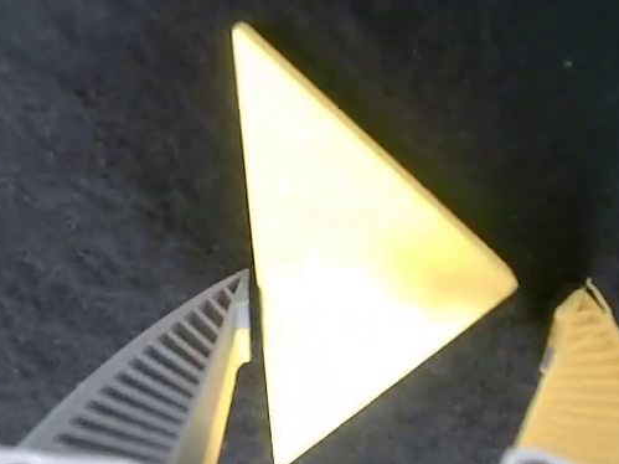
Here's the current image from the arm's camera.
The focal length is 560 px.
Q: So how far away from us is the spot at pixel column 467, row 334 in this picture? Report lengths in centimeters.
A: 11.6 centimeters from the camera.
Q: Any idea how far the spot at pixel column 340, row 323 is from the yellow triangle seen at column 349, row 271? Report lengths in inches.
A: It's about 0.5 inches.
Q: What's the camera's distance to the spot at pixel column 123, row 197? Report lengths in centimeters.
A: Maybe 10.7 centimeters.
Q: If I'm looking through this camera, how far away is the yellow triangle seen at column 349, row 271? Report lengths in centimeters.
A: It's about 10.9 centimeters away.
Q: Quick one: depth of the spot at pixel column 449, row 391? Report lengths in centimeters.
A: Maybe 12.3 centimeters.
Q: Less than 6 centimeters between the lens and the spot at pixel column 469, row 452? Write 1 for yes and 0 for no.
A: 0
